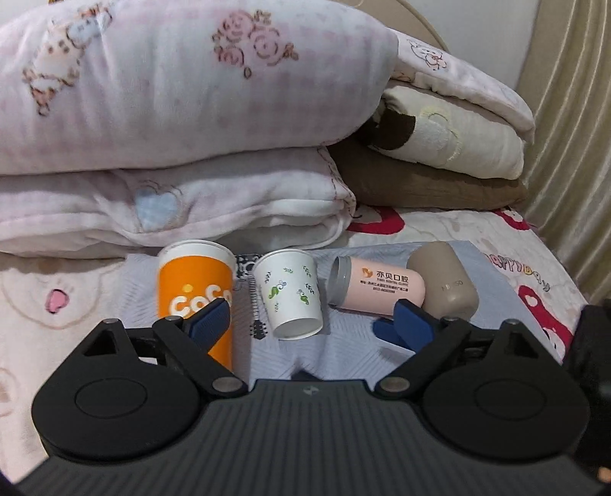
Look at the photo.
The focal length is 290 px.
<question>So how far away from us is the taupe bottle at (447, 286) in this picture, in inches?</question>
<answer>The camera is 12.1 inches from the taupe bottle at (447, 286).</answer>
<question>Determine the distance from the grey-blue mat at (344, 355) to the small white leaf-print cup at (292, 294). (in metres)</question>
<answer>0.092 metres</answer>
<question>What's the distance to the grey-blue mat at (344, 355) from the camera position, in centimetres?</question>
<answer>It's about 28.8 centimetres away.</answer>
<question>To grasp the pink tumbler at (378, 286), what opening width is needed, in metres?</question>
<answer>Somewhere near 0.061 metres.</answer>
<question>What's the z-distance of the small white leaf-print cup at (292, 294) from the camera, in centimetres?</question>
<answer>It's about 27.1 centimetres away.</answer>
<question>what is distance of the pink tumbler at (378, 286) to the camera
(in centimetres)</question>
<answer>About 30.4 centimetres from the camera.</answer>
